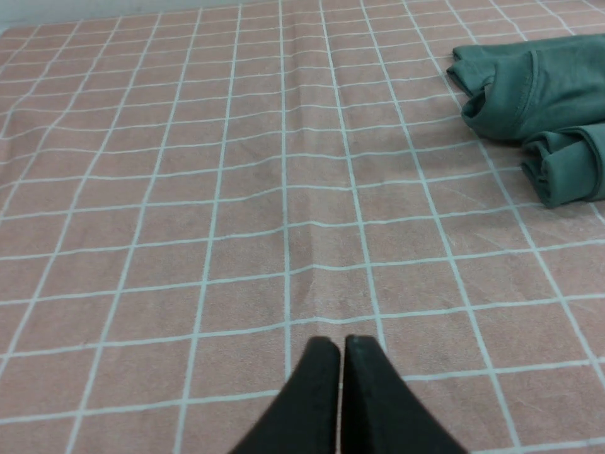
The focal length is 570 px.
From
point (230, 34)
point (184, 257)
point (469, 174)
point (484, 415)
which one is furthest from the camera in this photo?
point (230, 34)

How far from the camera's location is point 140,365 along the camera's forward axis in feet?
0.932

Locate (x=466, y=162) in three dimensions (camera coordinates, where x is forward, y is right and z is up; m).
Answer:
(0.396, 0.116, 0.046)

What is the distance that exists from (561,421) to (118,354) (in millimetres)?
211

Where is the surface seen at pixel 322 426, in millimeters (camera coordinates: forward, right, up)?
(80, 3, -28)

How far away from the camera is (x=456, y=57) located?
1.745 feet

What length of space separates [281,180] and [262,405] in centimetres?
17.8

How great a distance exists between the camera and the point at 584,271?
30.5cm

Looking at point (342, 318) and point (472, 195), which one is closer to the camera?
point (342, 318)

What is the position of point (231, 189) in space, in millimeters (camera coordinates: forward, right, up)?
(398, -49, 26)

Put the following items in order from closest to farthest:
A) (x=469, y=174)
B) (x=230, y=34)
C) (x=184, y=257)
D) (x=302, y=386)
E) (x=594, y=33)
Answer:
(x=302, y=386) < (x=184, y=257) < (x=469, y=174) < (x=594, y=33) < (x=230, y=34)

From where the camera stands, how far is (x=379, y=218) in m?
0.358

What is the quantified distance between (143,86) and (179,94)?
0.146 ft

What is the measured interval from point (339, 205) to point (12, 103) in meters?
0.346

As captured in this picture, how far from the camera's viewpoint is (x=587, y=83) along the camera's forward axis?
383 mm

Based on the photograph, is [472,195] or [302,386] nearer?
[302,386]

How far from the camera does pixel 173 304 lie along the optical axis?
0.315 m

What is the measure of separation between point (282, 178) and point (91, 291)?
0.144 metres

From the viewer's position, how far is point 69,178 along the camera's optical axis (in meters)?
0.422

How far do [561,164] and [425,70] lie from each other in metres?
0.225

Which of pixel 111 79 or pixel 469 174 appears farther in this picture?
pixel 111 79

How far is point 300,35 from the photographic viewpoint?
2.018 ft

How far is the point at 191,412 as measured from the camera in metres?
0.260
